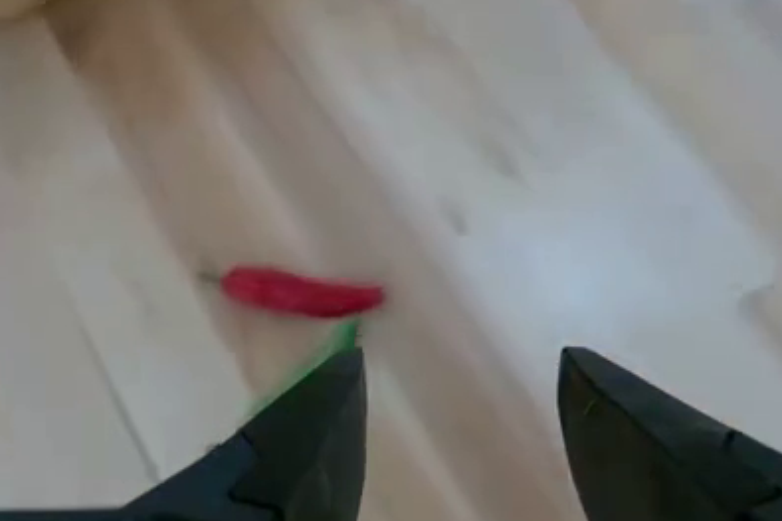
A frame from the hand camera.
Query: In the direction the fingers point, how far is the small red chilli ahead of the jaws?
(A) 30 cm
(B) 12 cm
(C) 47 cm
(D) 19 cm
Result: B
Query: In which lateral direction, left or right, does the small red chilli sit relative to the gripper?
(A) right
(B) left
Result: B
